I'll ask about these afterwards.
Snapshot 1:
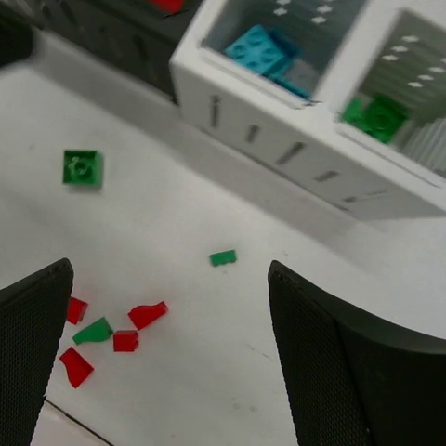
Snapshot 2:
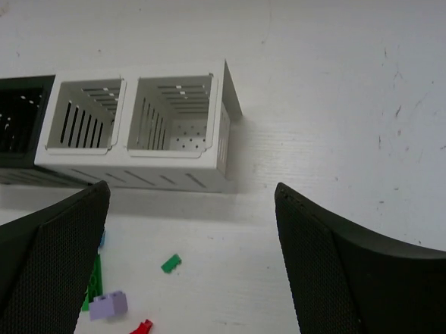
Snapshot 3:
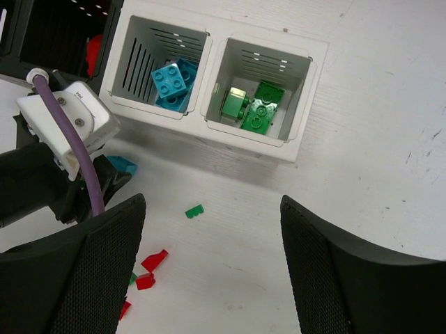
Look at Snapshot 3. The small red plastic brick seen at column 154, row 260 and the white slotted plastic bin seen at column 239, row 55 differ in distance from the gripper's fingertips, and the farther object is the small red plastic brick.
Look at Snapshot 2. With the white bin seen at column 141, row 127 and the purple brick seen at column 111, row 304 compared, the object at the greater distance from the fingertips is the purple brick.
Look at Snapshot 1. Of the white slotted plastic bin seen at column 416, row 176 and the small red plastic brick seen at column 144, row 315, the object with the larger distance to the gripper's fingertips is the small red plastic brick.
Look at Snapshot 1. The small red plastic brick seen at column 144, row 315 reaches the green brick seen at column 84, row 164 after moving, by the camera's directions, 5.4 centimeters to the left, 13.9 centimeters up and 0.2 centimeters back.
